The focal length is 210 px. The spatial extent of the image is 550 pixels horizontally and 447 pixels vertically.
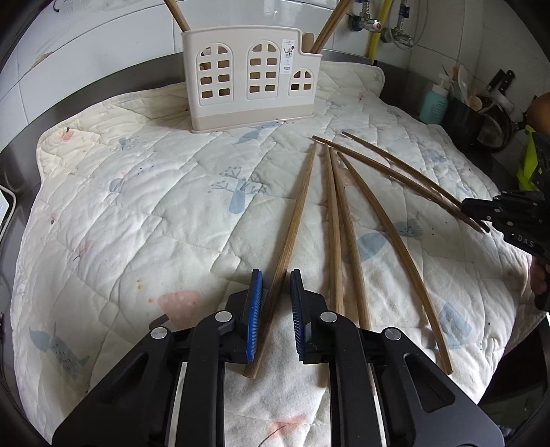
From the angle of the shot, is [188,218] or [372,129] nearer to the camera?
[188,218]

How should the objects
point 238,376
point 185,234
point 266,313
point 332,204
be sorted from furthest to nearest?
point 332,204
point 185,234
point 266,313
point 238,376

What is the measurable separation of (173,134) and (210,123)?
0.186ft

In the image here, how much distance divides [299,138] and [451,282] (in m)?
0.230

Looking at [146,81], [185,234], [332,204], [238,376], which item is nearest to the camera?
[238,376]

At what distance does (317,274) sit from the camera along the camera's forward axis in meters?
0.131

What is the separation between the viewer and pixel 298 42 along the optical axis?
0.659ft

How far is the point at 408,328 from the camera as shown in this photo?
0.346ft

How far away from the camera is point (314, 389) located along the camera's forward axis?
85 mm

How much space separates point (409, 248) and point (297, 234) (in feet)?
0.309

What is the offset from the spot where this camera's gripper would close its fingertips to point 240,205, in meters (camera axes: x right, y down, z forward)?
(-0.029, -0.049, 0.036)

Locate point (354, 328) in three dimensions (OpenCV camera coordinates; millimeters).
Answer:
(29, 39, 68)

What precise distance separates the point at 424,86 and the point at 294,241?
664 mm

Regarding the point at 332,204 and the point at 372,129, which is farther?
the point at 372,129

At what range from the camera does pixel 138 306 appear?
0.105 meters

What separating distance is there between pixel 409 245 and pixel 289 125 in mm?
218

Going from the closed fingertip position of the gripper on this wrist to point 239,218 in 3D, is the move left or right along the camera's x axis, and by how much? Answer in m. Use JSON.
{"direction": "left", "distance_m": 0.028}

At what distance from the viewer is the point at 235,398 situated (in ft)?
0.261

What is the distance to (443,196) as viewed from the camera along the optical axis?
0.196 meters

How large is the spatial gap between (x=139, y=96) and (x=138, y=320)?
0.320 m

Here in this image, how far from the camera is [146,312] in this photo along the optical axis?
104 mm

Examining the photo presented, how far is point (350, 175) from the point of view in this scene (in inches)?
7.95

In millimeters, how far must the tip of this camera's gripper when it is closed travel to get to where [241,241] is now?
36

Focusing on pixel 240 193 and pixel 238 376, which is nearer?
pixel 238 376

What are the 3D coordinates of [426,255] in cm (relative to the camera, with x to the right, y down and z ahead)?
(12.4, 2.8, 14.3)

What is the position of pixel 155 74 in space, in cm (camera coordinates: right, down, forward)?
(-19.5, -23.8, 23.7)

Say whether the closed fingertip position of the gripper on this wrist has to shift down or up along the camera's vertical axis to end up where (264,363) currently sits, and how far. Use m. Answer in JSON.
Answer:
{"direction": "down", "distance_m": 0.040}
